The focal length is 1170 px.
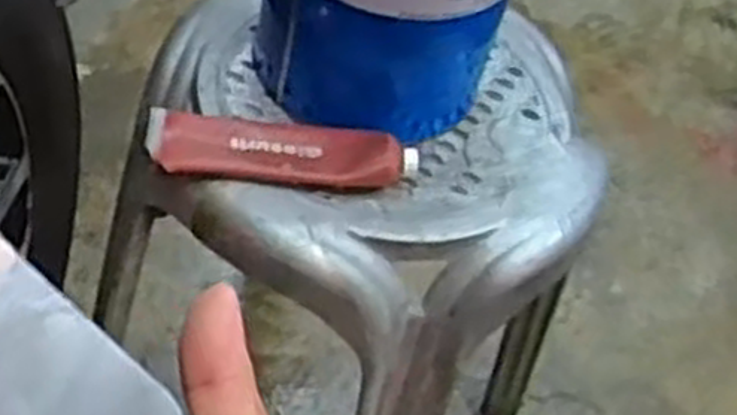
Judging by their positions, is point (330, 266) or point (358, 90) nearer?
point (330, 266)

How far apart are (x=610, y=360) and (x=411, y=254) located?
679mm

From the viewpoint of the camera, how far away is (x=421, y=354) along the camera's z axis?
0.813 m

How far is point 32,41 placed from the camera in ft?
2.592

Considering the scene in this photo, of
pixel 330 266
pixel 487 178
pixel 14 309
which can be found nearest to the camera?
pixel 14 309

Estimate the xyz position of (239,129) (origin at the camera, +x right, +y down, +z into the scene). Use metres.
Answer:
(-0.086, -0.052, 0.776)

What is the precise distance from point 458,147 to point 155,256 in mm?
501

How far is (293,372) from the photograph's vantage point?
121.0cm

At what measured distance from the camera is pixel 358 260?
2.430 feet

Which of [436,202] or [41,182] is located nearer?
[436,202]

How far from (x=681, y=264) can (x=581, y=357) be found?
162 mm

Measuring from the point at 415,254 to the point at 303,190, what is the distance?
8.3 cm

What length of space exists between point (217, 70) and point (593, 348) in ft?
2.270

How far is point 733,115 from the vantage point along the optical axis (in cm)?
156.2

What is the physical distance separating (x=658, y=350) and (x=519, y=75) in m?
0.651

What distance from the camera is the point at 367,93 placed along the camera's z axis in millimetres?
812

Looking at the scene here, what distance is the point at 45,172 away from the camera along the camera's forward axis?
906mm

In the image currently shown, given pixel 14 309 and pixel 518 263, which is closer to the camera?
pixel 14 309

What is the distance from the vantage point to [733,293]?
149.6 cm

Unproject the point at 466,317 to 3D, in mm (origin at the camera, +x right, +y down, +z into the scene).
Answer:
(64, 72, 801)

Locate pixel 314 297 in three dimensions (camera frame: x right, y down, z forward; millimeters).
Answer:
(-35, 57, 743)

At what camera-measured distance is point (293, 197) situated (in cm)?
75.6

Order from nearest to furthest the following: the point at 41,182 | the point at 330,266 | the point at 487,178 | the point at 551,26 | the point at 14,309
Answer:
the point at 14,309, the point at 330,266, the point at 487,178, the point at 41,182, the point at 551,26
